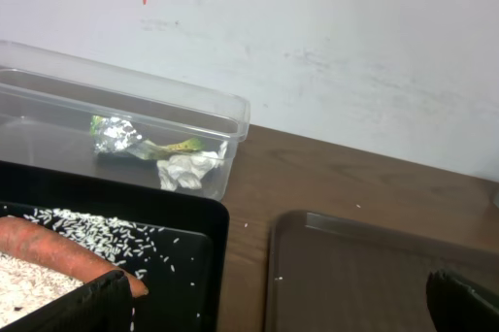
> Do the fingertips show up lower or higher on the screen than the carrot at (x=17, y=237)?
lower
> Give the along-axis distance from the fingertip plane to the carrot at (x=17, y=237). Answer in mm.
128mm
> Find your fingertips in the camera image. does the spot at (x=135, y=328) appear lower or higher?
lower
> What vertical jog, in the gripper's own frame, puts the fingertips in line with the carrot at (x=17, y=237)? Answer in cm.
down: 8.0cm
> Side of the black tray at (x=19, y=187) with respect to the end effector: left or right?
left
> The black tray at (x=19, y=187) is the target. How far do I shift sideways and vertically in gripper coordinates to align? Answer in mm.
left: 247mm, down: 70mm
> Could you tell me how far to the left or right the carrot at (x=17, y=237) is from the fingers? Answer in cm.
left: 20.4cm
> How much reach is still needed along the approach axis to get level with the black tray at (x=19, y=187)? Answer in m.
0.191m
